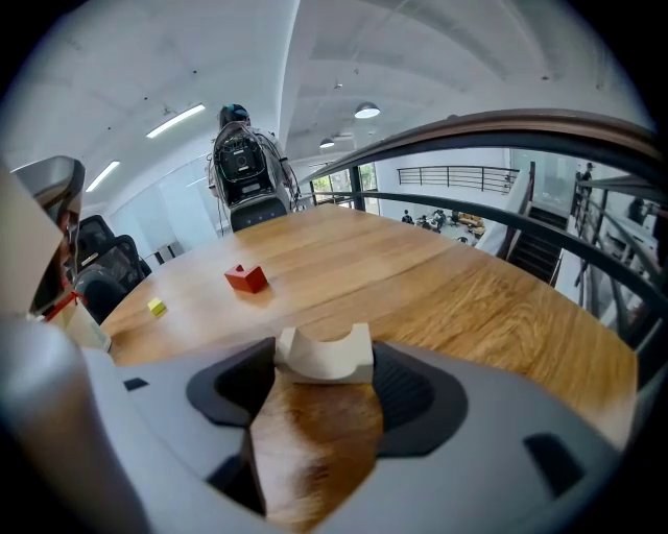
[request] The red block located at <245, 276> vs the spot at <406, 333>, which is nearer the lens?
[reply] The spot at <406, 333>.
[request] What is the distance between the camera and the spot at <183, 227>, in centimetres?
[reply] 322.3 centimetres.
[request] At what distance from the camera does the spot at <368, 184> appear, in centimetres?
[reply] 685.6 centimetres.
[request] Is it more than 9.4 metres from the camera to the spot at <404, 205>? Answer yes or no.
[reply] No.
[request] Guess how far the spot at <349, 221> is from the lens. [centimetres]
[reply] 41.4 centimetres.
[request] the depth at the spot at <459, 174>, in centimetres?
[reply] 379.3 centimetres.
